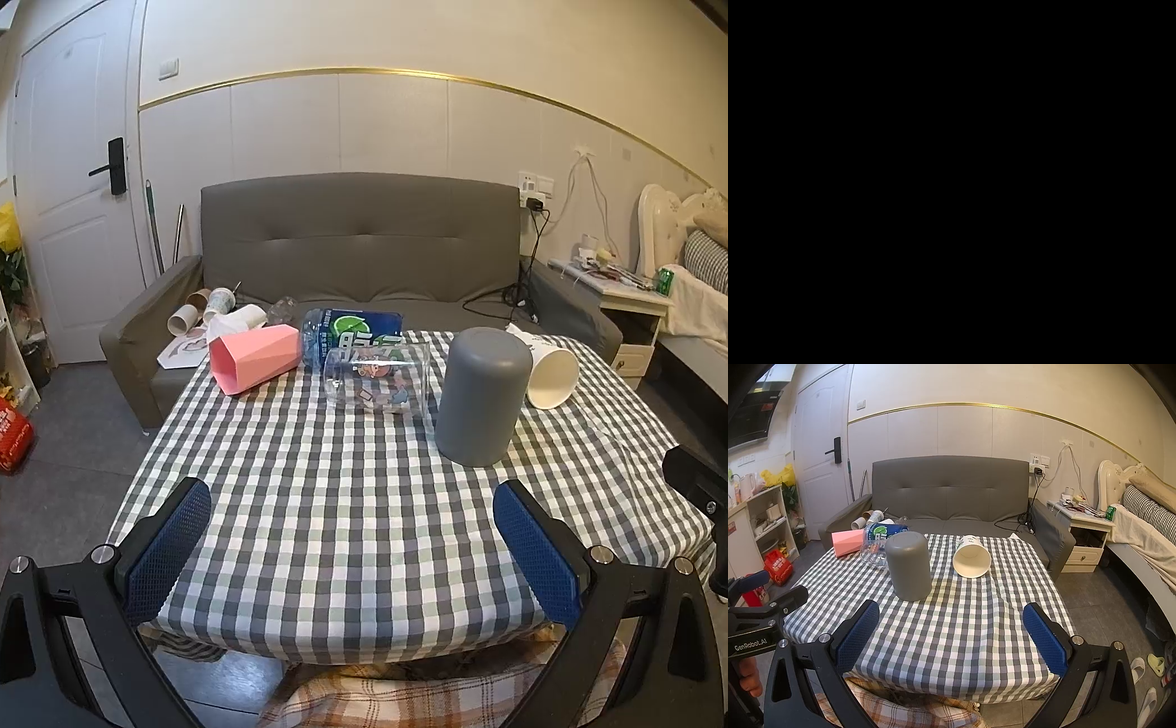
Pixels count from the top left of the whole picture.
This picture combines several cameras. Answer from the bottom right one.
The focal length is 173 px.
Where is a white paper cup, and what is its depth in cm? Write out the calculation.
Pixel: (972, 557)
Endpoints: (965, 577), (980, 541)
Size in the image = sqrt((980 - 965)^2 + (577 - 541)^2) = 39 px
Physical size ≈ 7.5 cm
Distance = focal length * physical size / size in the image = 173 * 7.5 / 39 = 33.3 cm
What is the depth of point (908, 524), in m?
1.07
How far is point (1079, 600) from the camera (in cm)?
84.6
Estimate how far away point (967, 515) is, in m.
1.14
